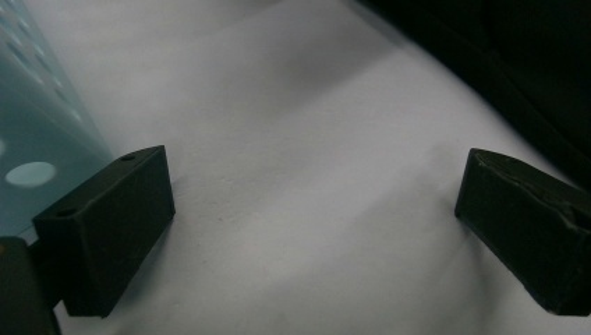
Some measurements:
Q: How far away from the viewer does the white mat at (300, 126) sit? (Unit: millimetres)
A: Around 111 millimetres
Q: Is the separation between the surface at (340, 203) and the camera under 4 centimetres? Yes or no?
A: No
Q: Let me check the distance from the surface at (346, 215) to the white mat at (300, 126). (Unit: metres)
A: Around 0.037 metres
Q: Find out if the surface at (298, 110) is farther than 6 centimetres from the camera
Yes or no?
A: Yes
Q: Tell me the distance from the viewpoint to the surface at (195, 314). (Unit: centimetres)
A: Around 8.5 centimetres
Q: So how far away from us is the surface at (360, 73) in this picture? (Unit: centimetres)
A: Around 12.3 centimetres
